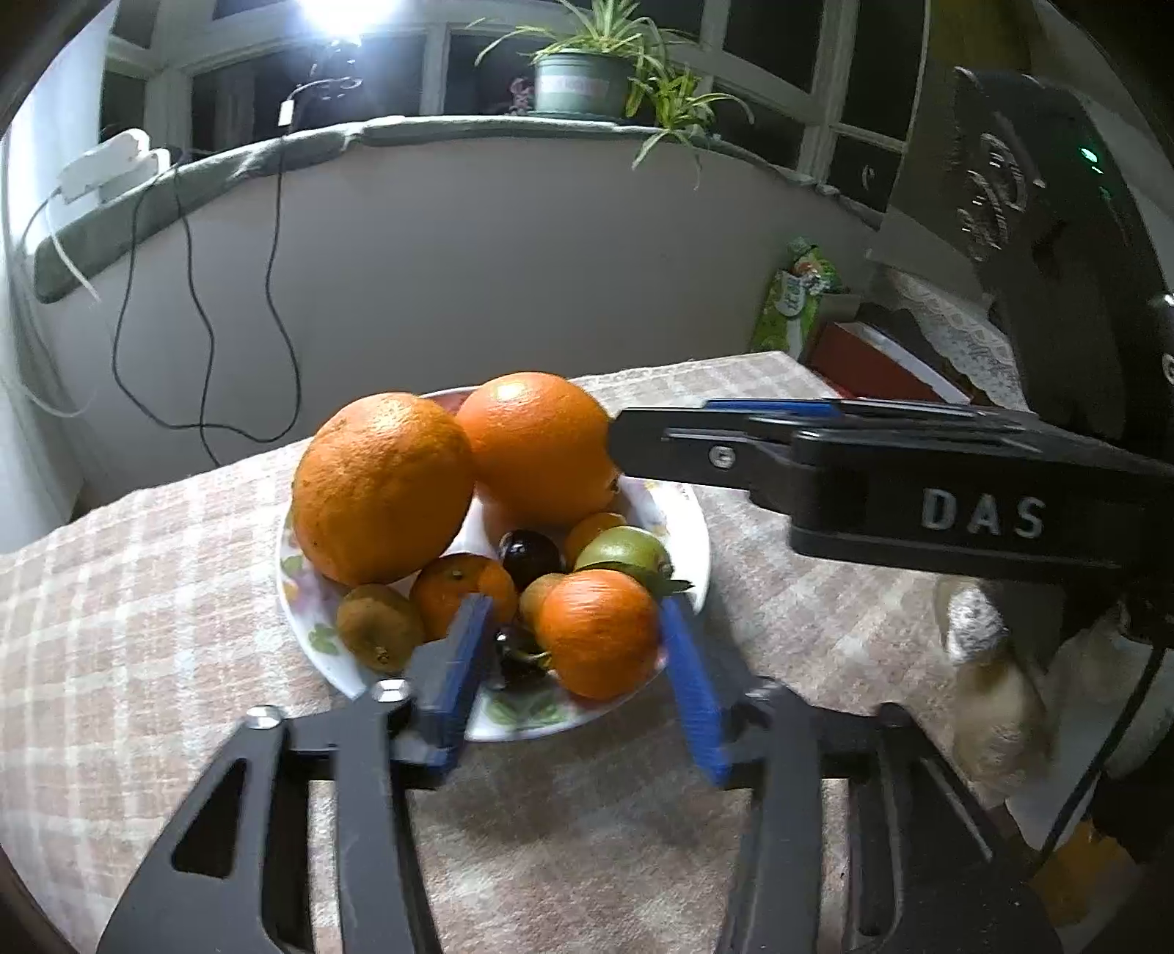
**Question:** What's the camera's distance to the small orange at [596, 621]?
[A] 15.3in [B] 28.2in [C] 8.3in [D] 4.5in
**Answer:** D

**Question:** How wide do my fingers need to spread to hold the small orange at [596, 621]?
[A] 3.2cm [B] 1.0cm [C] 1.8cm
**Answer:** A

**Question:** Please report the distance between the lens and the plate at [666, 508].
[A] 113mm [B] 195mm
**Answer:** B

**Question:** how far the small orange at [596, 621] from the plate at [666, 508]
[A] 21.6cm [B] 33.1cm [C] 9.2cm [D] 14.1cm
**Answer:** C

